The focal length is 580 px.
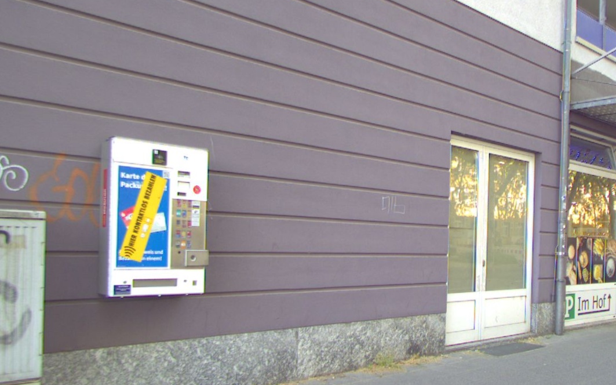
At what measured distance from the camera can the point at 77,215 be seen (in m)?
4.12

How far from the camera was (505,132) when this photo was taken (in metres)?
7.06

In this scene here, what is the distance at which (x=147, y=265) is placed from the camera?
13.4 feet

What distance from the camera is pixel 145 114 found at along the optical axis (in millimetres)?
4432

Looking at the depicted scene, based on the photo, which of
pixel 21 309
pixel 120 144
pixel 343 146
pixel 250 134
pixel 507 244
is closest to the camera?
pixel 21 309

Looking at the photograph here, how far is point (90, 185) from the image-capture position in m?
4.19

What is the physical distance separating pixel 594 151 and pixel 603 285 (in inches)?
98.1

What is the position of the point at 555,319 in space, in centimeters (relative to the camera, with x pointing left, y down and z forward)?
(-348, 171, 764)

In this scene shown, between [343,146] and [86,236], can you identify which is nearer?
[86,236]

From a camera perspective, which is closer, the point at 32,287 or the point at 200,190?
the point at 32,287

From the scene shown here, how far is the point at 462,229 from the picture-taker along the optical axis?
22.3 ft

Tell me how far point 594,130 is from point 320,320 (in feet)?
19.7

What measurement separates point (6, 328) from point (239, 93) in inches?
93.8

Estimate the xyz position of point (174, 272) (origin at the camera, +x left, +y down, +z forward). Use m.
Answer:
(0.93, 0.55, 4.20)

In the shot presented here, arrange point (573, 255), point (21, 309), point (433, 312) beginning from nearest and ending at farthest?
point (21, 309), point (433, 312), point (573, 255)

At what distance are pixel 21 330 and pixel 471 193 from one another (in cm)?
501

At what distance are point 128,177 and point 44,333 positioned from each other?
1110mm

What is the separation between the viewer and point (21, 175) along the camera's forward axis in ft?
13.0

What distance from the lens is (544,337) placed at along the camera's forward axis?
23.5 ft

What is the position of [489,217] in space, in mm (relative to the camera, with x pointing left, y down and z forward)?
(-2309, 290, 7070)

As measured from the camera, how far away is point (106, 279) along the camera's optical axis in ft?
13.4

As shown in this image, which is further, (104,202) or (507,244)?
(507,244)

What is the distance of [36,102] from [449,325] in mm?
4664
